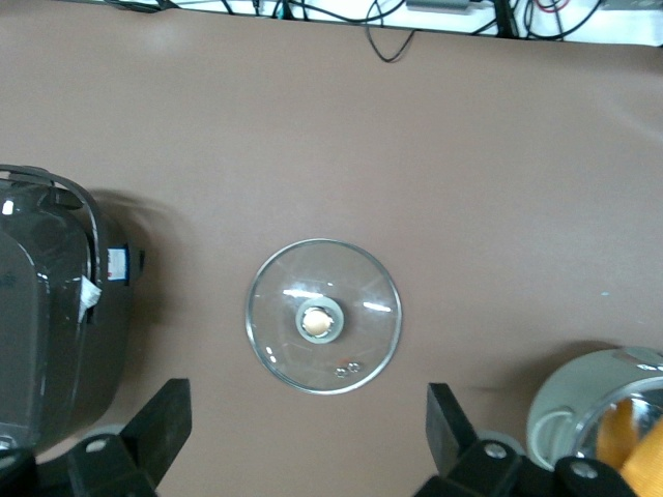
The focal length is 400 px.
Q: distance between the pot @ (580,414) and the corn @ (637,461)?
0.115 metres
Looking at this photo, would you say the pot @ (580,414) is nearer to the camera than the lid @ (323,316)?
Yes
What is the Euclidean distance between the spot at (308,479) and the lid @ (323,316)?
0.270 metres
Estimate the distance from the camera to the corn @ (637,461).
0.488 metres
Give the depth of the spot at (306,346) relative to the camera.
0.629 metres
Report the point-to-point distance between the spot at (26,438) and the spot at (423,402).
0.525 metres
